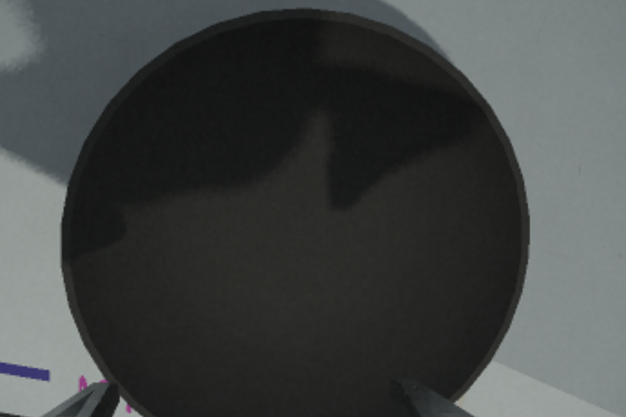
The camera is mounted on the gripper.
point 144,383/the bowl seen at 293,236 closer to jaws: Point 144,383
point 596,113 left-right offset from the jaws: 0.15 metres right
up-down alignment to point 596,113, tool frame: 0.07 metres up
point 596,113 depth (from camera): 0.22 metres
